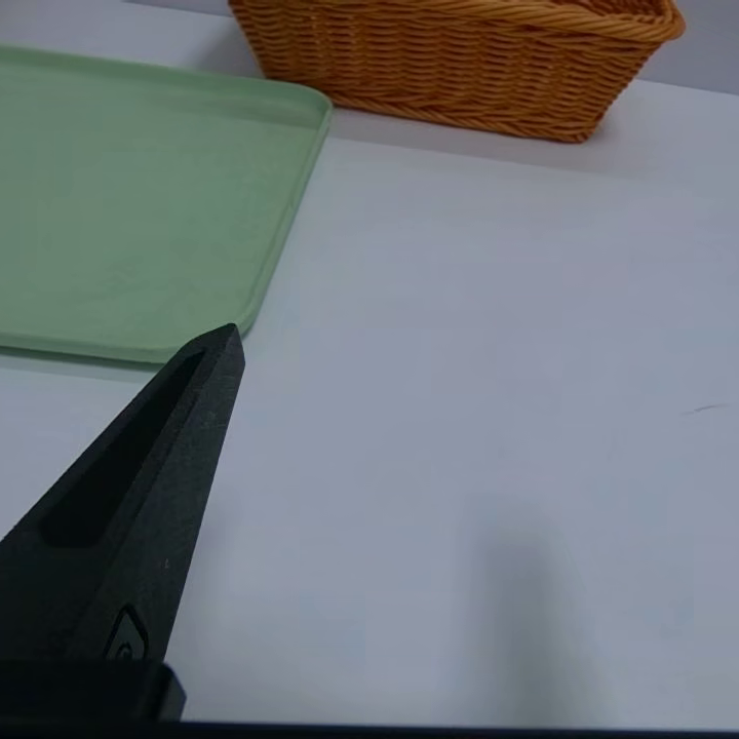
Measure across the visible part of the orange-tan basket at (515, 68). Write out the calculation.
Physical span ≈ 24.1 cm
Edge pixels: (263, 70), (638, 70)
Apparent span = 638 - 263 = 375 px
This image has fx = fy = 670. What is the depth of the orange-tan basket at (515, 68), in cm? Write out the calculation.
Distance = focal length · physical span / apparent span = 670 · 24.1 / 375 = 43.1 cm
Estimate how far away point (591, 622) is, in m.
0.20
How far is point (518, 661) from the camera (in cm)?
18.8
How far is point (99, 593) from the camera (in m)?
0.07
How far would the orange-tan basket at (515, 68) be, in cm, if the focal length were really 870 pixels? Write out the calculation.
Distance = focal length · physical span / apparent span = 870 · 24.1 / 375 = 55.9 cm
